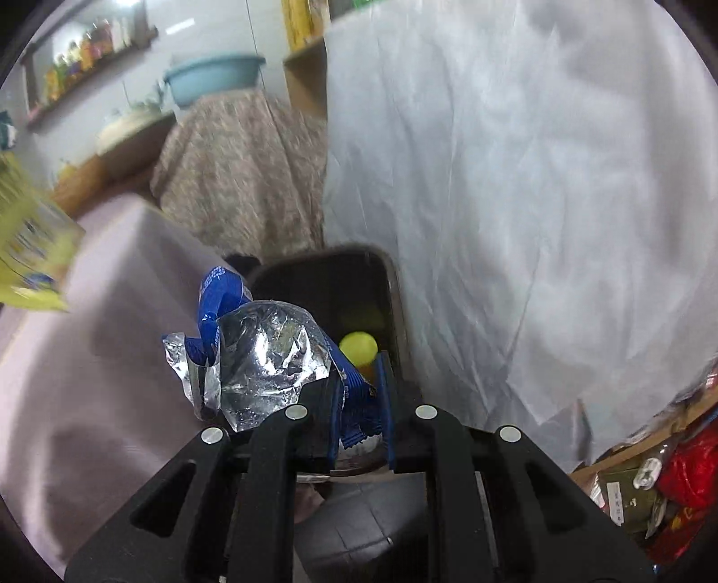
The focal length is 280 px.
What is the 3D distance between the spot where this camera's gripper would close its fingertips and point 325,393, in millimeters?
43

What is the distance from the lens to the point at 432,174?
0.898 feet

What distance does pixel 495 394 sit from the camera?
0.836 ft

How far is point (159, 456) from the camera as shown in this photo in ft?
0.424

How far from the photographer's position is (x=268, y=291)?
0.397m

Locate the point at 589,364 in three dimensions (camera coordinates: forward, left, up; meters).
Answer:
(0.139, -0.162, -0.052)

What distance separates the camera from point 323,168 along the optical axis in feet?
2.586

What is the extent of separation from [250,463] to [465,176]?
0.827 feet

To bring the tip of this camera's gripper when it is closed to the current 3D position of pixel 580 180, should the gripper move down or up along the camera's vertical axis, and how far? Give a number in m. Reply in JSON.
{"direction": "up", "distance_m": 0.109}

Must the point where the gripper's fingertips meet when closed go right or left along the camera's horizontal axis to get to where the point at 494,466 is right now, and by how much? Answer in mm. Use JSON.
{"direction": "right", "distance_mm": 34}

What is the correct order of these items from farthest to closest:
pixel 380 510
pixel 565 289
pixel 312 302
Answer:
pixel 380 510 > pixel 312 302 > pixel 565 289

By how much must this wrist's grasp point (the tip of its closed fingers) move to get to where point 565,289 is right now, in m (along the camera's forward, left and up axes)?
(0.025, -0.142, 0.038)

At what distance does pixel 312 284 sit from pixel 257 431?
1.210 ft

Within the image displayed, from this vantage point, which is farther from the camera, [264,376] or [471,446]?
[264,376]

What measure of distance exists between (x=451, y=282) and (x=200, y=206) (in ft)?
2.375

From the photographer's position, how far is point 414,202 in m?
0.336

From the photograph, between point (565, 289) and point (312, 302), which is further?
point (312, 302)

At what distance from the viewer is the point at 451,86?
0.198 m

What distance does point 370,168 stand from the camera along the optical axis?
0.441 meters

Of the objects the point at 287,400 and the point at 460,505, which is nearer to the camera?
the point at 460,505

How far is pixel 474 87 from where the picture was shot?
0.176 meters

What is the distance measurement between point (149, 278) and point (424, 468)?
0.268 meters

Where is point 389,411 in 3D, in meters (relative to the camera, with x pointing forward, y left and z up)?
(0.080, -0.009, -0.037)

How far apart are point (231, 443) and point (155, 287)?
8.81 inches

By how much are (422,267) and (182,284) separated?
314mm

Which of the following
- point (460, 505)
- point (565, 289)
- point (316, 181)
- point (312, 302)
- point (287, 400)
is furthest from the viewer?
point (316, 181)

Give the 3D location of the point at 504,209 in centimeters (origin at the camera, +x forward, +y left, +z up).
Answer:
(19.0, -11.4, 6.4)
